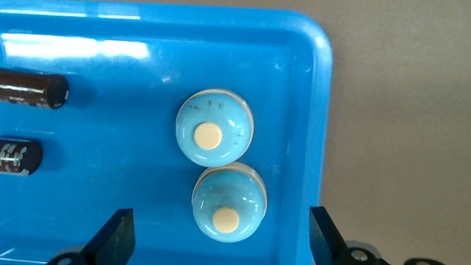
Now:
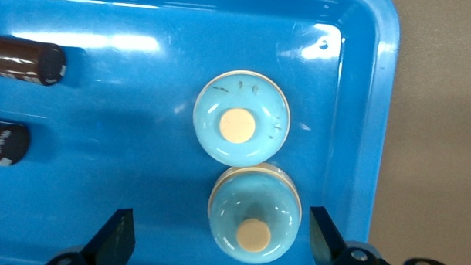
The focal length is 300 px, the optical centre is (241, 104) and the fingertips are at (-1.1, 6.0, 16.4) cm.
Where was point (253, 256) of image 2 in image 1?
[228, 236]
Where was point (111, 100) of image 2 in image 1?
[109, 116]
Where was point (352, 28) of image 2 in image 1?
[297, 51]
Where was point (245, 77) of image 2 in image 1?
[214, 96]
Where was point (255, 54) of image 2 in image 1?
[224, 74]
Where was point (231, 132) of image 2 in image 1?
[203, 141]
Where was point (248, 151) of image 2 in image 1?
[218, 155]
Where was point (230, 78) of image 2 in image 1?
[202, 98]
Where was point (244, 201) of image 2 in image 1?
[218, 194]
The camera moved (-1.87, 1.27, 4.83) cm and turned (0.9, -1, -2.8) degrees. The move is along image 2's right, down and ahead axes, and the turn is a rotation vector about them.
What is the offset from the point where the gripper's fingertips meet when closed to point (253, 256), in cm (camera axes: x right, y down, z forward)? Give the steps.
In image 1: (228, 236)
Lens distortion: small
Without the rotation = (228, 236) rotated by (-0.9, 1, 2.8) degrees = (227, 241)
Shift in x = 227 - 253 = -26 px
Pixels from centre = 227 - 241 = -14 px
Depth = (focal length * move right - pixels from centre * move ahead) / shift = (300 * (-1.87) - (-14) * 4.83) / (-26) = (-561 - (-67.62)) / (-26) = -493.38 / (-26) = 19.0 cm
Right of the camera = (x - centre x) * depth / focal length = (253 - 241) * 19.0 / 300 = 0.8 cm
Down from the camera = (y - centre y) * depth / focal length = (256 - 104) * 19.0 / 300 = 9.6 cm
From the fingertips = (right, down, depth) - fingertips = (0.8, 9.6, 19.0) - (-1.1, 6.0, 16.4) = (1.9, 3.6, 2.6) cm
Between the fingers? no
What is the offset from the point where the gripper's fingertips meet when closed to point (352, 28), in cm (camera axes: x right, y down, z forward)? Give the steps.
In image 1: (297, 51)
Lens distortion: small
Without the rotation = (297, 51) rotated by (-0.9, 1, 2.8) degrees = (305, 59)
Shift in x = 305 - 352 = -47 px
Pixels from centre = 305 - 241 = 64 px
Depth = (focal length * move right - pixels from centre * move ahead) / shift = (300 * (-1.87) - 64 * 4.83) / (-47) = (-561 - 309.12) / (-47) = -870.12 / (-47) = 18.5 cm
Right of the camera = (x - centre x) * depth / focal length = (352 - 241) * 18.5 / 300 = 6.8 cm
Down from the camera = (y - centre y) * depth / focal length = (28 - 104) * 18.5 / 300 = -4.7 cm
From the fingertips = (right, down, depth) - fingertips = (6.8, -4.7, 18.5) - (-1.1, 6.0, 16.4) = (7.9, -10.7, 2.1) cm
Between the fingers? no
